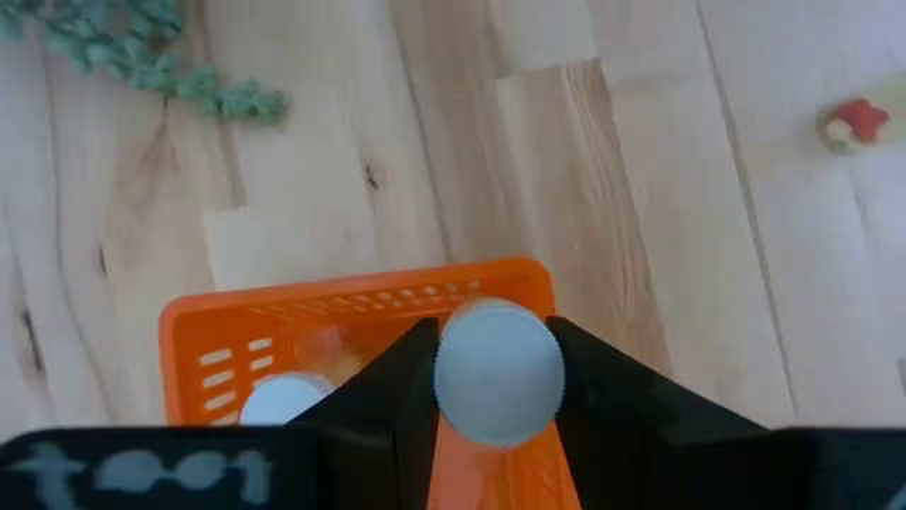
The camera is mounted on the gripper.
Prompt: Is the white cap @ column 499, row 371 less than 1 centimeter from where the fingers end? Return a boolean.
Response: false

